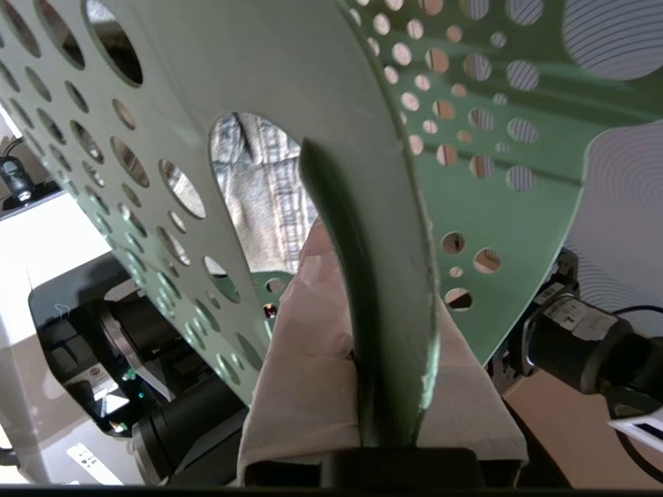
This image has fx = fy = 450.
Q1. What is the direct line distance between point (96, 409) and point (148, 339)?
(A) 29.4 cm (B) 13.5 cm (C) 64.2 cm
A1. B

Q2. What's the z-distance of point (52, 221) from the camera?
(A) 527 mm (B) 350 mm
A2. A

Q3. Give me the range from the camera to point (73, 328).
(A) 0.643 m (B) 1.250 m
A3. A

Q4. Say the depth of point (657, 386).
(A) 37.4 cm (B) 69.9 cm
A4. A

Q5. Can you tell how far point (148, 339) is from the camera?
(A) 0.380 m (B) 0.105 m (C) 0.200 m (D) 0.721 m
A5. D

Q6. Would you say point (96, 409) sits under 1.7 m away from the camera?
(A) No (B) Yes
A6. B

